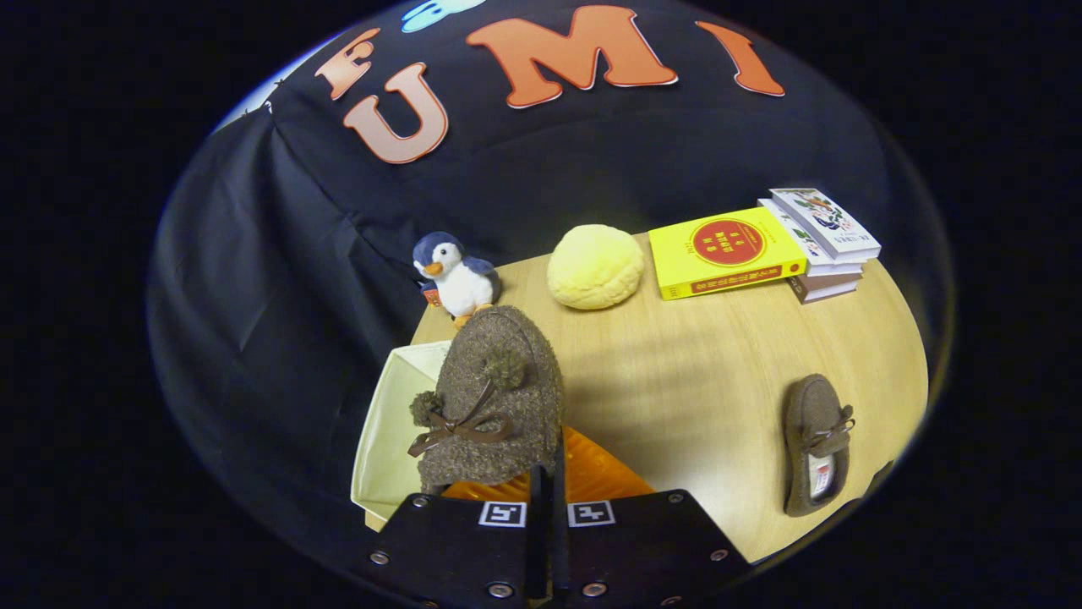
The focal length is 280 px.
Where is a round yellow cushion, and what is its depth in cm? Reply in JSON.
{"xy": [595, 266], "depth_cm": 41.9}
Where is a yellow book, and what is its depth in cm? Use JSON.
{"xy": [724, 251], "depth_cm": 40.2}
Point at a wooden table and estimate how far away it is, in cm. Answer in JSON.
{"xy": [701, 381], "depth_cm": 33.8}
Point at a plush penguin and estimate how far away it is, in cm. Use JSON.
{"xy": [455, 275], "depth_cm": 53.7}
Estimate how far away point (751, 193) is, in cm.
46.1
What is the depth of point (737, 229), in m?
0.41
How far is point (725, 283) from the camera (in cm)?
38.5
